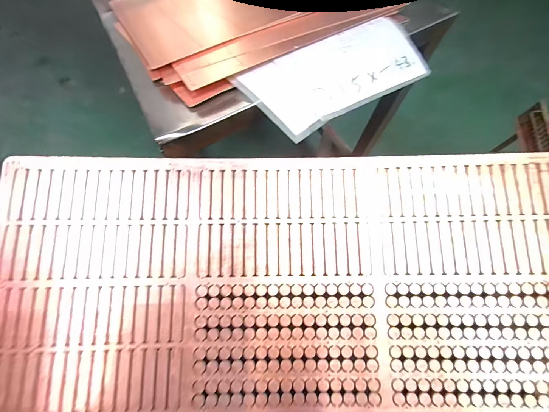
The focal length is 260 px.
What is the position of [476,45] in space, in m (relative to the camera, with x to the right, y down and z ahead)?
(1.098, -0.872, 1.418)

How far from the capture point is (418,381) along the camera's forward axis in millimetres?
242

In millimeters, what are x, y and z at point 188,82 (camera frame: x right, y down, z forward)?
(-126, -181, 384)

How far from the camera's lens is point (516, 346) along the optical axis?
0.792 ft

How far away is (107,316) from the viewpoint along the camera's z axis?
24.9 cm

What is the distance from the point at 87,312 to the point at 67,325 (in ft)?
0.07

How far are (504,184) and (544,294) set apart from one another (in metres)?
0.11

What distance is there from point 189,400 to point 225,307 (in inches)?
3.39

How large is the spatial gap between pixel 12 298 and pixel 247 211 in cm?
23.2

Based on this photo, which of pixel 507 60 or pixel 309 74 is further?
pixel 507 60

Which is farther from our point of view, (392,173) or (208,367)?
(392,173)

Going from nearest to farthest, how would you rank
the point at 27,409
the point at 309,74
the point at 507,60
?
the point at 27,409, the point at 309,74, the point at 507,60

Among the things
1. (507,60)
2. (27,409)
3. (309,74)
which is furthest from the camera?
(507,60)

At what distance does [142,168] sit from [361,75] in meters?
0.34

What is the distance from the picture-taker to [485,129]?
129.9cm

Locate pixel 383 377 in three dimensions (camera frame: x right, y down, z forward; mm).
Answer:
(102, 160, 244)

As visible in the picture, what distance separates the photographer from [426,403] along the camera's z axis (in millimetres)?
238

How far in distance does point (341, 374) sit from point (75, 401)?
24.4 centimetres

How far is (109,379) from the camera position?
0.786 feet

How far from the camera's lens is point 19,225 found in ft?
0.84

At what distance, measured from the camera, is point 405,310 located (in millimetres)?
252

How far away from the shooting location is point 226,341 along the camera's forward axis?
25.0 centimetres

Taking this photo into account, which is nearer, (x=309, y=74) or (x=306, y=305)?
(x=306, y=305)
